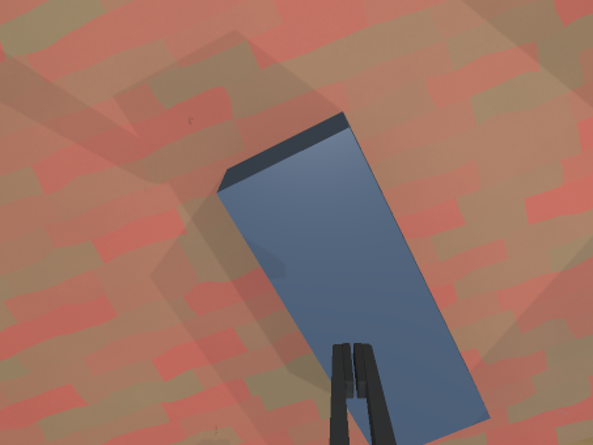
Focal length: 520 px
The block at (352, 276) is how far from the camera, in centimeters? Tell me briefly. -> About 16.3cm.
The point at (185, 224) is how far from the camera, in centimeters? Tell me briefly. -> About 18.2cm.
The point at (187, 94) is how far from the camera, in centimeters? Tell me briefly. -> About 16.4cm.
The point at (245, 43) is how far from the camera, in centimeters? Tell me briefly. -> About 15.8cm.
The point at (5, 114) is how far from the camera, in centimeters? Tell me briefly. -> About 16.7cm.
The point at (481, 98) is how far from the camera, in centimeters? Tell me briefly. -> About 16.4cm.
